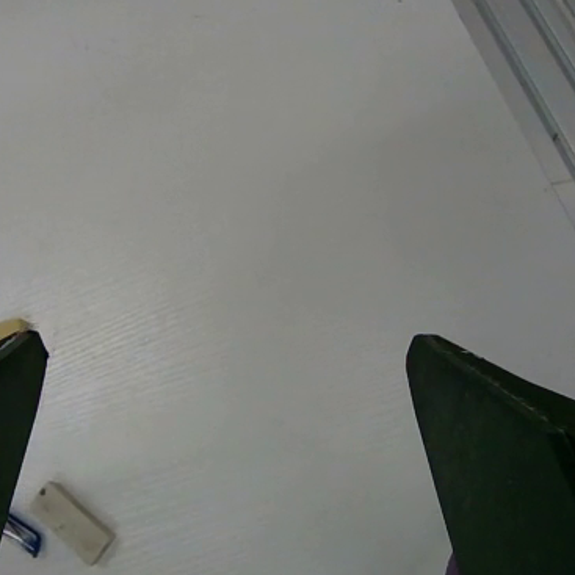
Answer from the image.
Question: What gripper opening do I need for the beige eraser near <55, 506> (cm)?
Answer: ~2.3 cm.

